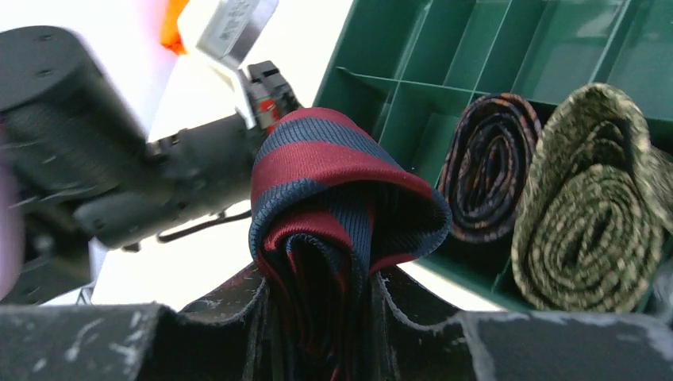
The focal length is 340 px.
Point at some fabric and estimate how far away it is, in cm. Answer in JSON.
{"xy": [351, 217], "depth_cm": 9.6}
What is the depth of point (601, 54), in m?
0.24
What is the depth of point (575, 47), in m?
0.25
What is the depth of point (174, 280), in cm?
52.2
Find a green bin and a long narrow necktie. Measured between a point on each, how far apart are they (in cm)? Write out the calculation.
Green bin: pixel (431, 53), depth ≈ 29.5 cm
Long narrow necktie: pixel (498, 128), depth ≈ 21.1 cm
Gap in the image plane ≈ 8.3 cm
Depth gap = 29.5 - 21.1 = 8.4 cm
Straight-line distance = sqrt(gap in the image plane^2 + depth gap^2) = sqrt(8.3^2 + 8.4^2) = 11.8 cm
